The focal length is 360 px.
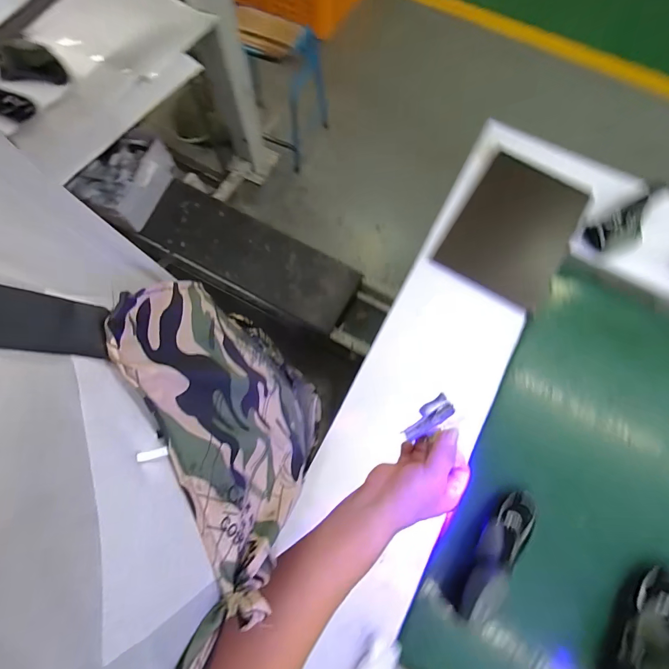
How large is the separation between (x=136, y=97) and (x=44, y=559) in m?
1.233

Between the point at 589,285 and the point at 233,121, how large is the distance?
163.6 cm

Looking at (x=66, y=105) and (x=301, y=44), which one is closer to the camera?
(x=66, y=105)

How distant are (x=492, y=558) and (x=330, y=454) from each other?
30.8 cm

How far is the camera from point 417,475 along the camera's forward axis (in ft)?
1.239

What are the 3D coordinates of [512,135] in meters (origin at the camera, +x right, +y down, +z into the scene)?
(0.405, -0.452, 0.822)

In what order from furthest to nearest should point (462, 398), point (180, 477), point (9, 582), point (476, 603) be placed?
point (462, 398), point (476, 603), point (180, 477), point (9, 582)

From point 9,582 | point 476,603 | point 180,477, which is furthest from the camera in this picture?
point 476,603

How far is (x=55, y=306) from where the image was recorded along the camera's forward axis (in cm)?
16.9

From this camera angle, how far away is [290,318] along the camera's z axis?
4.206 feet

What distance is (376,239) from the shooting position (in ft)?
5.964

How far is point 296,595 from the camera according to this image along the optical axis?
1.103 feet

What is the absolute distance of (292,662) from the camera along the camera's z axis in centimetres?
32.3

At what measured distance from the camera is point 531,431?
3.497 feet

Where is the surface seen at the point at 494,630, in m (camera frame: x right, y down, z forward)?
(0.346, 0.640, 0.781)

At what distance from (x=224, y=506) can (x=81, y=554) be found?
0.295ft

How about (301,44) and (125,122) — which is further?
(301,44)

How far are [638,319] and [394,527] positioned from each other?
82.4cm

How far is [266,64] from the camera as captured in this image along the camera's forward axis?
67.63 inches

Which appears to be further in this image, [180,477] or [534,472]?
[534,472]

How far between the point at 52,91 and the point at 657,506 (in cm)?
193.1

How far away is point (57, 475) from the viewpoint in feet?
0.477

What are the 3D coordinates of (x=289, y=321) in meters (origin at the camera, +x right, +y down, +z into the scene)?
(-0.163, -0.046, 1.311)
